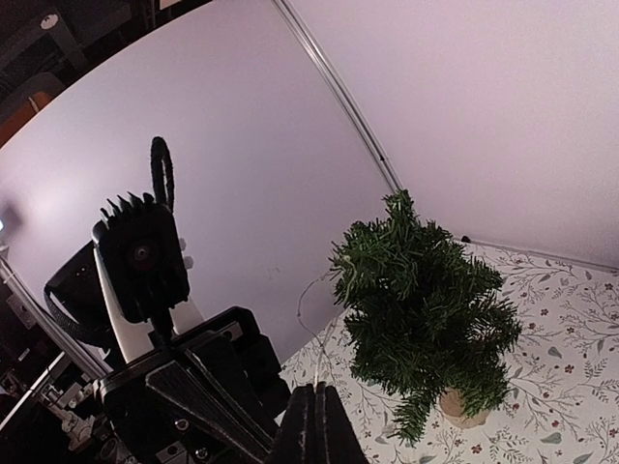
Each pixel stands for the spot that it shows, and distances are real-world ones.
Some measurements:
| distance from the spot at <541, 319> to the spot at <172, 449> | 63.3 centimeters. |
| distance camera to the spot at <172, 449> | 13.8 centimeters. |
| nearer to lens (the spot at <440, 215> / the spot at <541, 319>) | The spot at <541, 319>. |
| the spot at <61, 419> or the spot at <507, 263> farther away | The spot at <61, 419>. |
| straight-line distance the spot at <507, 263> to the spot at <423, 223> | 37.1 centimeters. |
